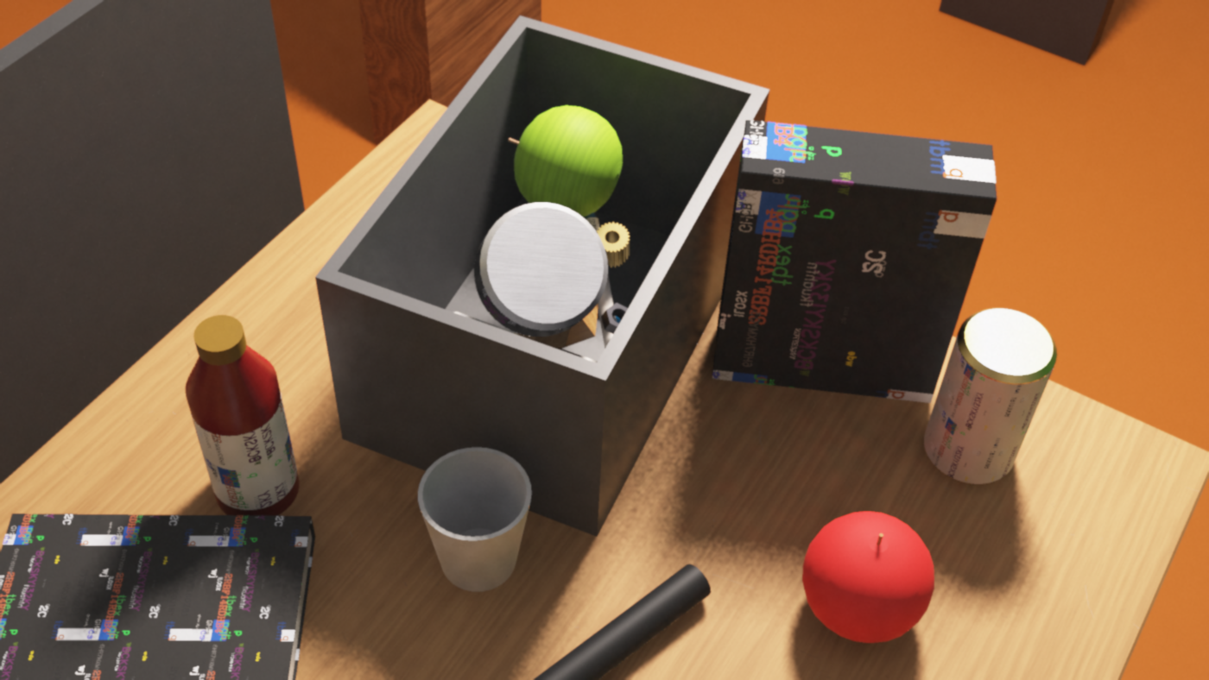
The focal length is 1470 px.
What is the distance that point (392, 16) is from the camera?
90.83 inches

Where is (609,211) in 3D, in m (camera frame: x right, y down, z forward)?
(0.004, -0.105, 1.207)

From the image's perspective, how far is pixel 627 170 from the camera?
3.822 ft

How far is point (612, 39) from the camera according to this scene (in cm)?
277.5

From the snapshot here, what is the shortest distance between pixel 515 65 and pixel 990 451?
1.471 feet

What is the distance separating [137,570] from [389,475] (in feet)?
0.60

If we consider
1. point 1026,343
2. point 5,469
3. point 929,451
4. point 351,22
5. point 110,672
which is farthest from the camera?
point 351,22

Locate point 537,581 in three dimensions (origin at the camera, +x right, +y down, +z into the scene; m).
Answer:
(-0.045, 0.162, 0.984)

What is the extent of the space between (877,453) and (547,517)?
0.804 ft

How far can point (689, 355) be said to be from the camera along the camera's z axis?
1.11 meters

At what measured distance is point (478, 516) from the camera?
1.00 m

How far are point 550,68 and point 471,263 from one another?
16.5 cm

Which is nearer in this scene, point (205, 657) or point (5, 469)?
point (205, 657)

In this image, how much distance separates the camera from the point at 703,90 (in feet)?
3.53

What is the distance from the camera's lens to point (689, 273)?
1.01 m

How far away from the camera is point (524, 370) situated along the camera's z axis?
90.6 cm

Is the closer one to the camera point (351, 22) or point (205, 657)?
point (205, 657)
